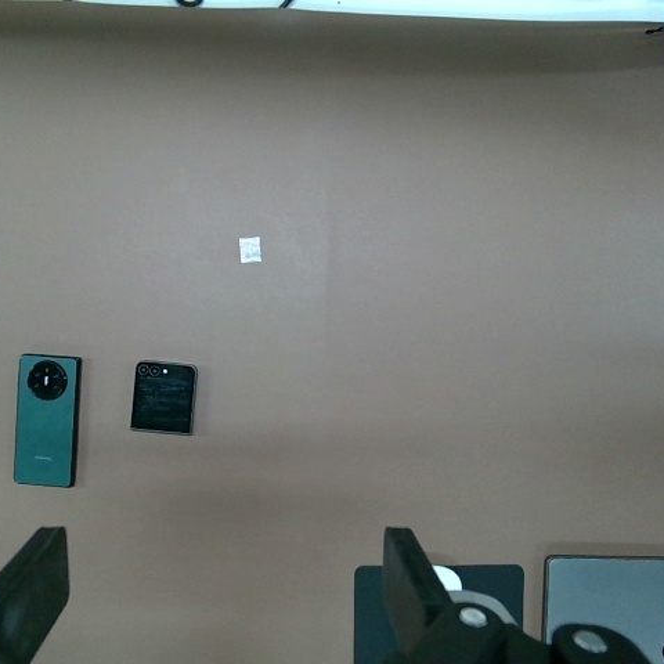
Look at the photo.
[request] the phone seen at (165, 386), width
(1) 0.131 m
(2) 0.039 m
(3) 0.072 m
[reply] 3
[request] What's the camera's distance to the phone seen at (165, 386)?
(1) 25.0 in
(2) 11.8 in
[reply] 1
